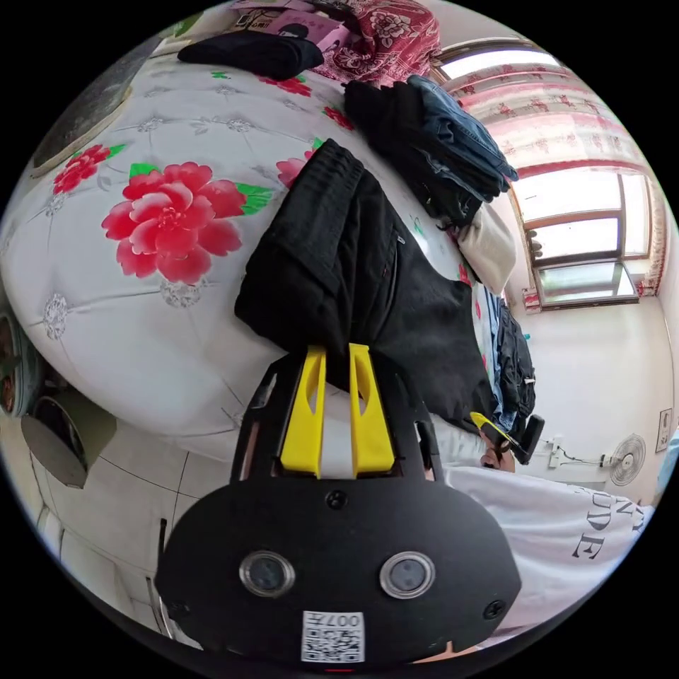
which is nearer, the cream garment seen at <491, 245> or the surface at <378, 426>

The surface at <378, 426>.

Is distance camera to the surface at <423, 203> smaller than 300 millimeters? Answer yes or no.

No.

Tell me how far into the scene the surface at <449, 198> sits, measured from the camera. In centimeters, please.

Roughly 35 centimeters.

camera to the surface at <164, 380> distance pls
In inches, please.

Roughly 4 inches.

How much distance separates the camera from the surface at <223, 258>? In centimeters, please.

Roughly 13 centimeters.

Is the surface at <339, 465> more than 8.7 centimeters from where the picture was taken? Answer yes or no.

Yes.

